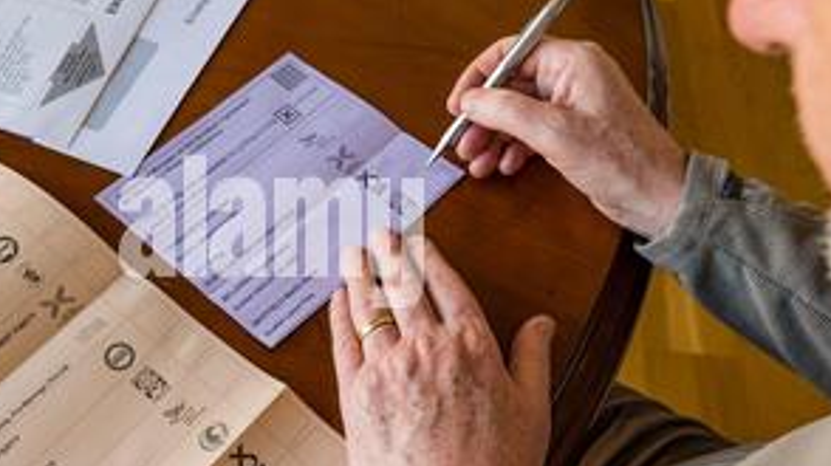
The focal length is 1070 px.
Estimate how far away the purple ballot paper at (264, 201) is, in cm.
70.2
